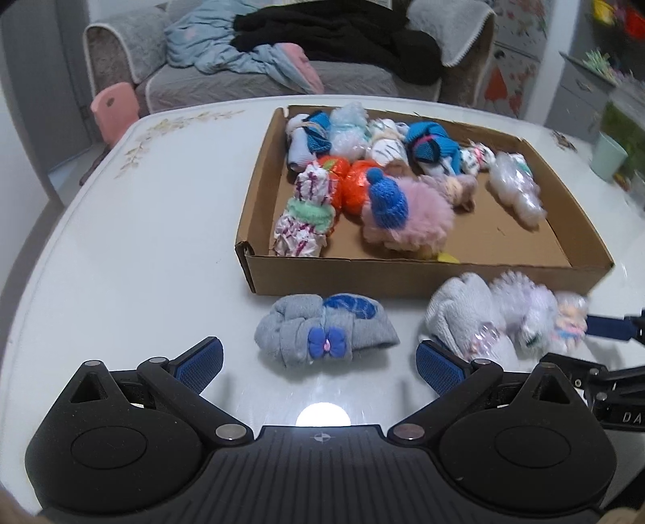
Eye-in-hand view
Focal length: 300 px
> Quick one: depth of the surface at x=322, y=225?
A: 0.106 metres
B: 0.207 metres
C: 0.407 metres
B
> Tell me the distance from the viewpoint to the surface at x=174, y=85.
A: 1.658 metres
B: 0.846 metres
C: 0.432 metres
B
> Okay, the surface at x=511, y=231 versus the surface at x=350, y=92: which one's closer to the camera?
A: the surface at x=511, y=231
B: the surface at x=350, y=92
A
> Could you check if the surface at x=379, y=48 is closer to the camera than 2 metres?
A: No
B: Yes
B
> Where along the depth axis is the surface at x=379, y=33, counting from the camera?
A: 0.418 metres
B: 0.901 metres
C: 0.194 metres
B
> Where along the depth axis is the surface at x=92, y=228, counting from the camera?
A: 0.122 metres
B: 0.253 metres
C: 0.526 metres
B
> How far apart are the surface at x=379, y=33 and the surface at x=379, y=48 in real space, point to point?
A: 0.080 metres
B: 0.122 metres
B
